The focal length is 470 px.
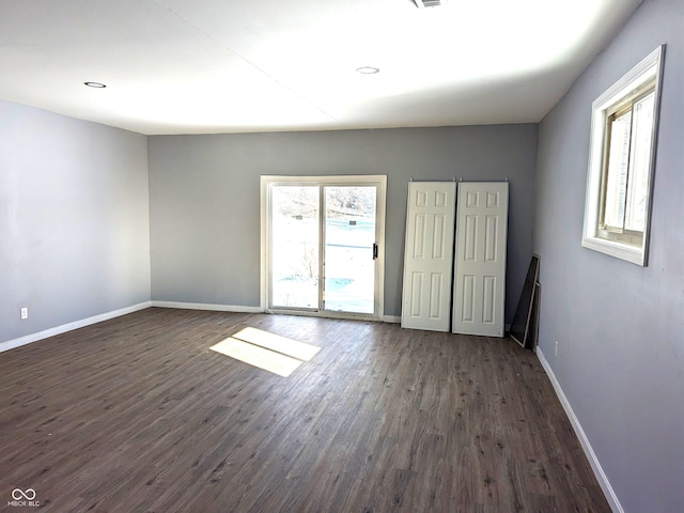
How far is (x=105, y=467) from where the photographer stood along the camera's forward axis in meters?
2.64

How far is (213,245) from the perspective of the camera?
6.71 meters

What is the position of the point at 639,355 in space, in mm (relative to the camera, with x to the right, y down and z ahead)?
(1299, 431, 2055)

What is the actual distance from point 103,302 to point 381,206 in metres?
3.79

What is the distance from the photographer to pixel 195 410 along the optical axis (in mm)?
3412

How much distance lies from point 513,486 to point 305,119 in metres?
4.30

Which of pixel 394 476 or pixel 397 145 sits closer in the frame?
pixel 394 476

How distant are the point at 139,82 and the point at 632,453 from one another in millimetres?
4178

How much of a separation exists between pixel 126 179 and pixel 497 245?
4.92 metres

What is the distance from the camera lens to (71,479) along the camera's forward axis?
8.27ft

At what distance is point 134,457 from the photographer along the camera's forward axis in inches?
108

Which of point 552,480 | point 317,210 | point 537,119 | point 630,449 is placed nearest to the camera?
point 630,449

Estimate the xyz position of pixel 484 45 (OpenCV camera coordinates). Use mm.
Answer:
(889, -1315, 2934)

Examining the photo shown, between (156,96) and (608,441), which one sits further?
(156,96)

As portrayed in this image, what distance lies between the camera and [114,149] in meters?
6.14

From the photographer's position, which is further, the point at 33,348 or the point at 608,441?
the point at 33,348

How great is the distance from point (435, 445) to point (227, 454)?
128 cm

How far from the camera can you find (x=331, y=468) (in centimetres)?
267

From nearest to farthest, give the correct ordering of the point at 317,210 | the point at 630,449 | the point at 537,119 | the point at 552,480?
1. the point at 630,449
2. the point at 552,480
3. the point at 537,119
4. the point at 317,210

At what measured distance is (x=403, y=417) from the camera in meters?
3.34

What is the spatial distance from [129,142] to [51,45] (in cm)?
355

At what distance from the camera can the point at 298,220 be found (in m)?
6.46

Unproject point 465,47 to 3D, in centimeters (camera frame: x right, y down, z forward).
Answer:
(78, -132, 298)
